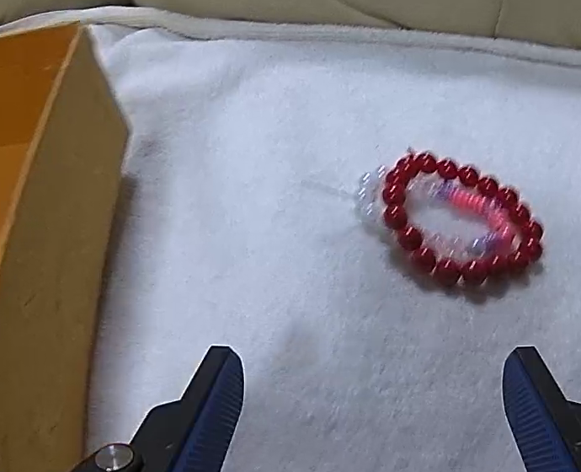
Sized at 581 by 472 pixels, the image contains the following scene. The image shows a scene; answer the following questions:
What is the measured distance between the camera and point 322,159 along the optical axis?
21.9 cm

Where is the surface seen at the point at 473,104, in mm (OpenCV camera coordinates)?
(90, -66, 241)

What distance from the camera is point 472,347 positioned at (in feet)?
0.536

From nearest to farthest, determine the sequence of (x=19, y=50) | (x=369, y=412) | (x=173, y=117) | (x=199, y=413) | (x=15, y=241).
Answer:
(x=199, y=413), (x=15, y=241), (x=369, y=412), (x=19, y=50), (x=173, y=117)

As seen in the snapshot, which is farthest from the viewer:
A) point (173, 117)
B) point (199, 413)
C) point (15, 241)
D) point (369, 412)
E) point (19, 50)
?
point (173, 117)

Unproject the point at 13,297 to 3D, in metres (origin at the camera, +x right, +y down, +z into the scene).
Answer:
(-0.075, 0.016, 0.124)

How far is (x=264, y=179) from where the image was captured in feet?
0.703

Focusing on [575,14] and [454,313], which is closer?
[454,313]

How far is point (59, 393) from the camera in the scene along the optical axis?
0.142m

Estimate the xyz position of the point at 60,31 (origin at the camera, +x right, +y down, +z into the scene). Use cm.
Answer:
(-8.7, -7.3, 16.7)

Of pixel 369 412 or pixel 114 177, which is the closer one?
pixel 369 412

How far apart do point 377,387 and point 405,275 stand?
0.145 feet

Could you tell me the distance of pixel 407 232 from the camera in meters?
0.180

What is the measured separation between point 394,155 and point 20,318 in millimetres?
162

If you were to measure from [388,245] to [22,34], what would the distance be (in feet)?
0.536

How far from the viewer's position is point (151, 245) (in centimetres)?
19.7

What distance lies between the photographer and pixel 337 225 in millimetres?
198

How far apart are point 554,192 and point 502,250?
0.163 feet

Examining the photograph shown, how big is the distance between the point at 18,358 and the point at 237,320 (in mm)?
76

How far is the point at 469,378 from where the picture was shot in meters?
0.157

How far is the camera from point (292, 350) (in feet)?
0.552

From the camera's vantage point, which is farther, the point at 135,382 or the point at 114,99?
the point at 114,99

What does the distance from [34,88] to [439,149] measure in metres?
0.178
